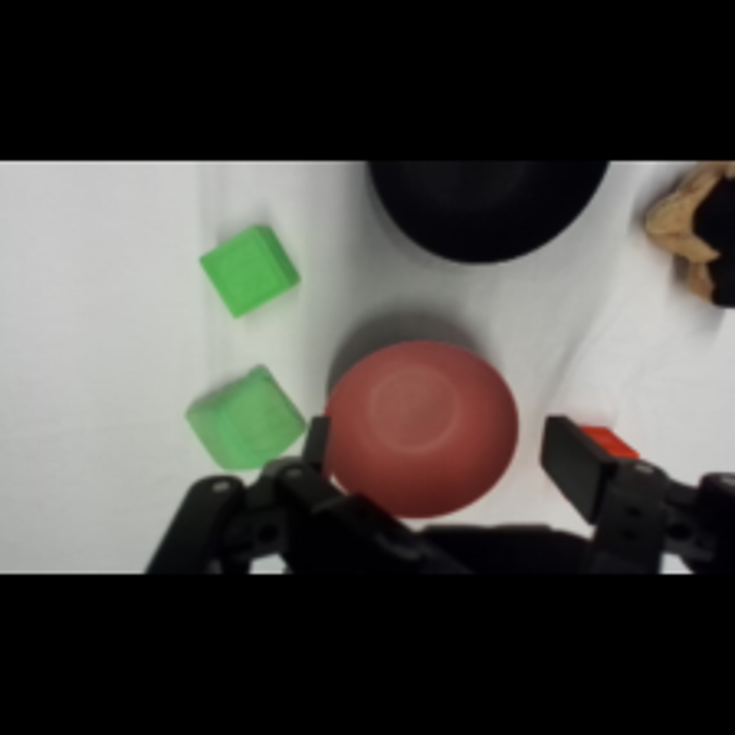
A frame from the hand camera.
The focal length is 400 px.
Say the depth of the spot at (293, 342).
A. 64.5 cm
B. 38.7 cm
B
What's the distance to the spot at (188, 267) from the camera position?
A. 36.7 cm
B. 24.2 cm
A
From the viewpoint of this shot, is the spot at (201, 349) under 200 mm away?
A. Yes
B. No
B
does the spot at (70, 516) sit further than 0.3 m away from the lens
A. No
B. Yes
B
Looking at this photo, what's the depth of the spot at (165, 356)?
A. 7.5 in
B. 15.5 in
B
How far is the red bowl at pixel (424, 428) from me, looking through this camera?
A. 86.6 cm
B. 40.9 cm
B
